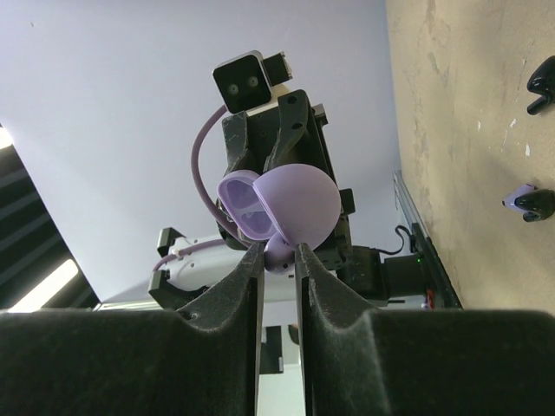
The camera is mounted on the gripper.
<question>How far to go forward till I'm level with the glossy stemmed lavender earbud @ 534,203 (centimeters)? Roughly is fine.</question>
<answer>Still 3 centimeters.</answer>
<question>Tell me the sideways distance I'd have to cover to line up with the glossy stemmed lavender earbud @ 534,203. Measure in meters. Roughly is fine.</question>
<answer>Roughly 0.13 meters right for the glossy stemmed lavender earbud @ 534,203.</answer>
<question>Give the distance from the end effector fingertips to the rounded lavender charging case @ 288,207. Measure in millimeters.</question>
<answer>Roughly 19 millimeters.</answer>
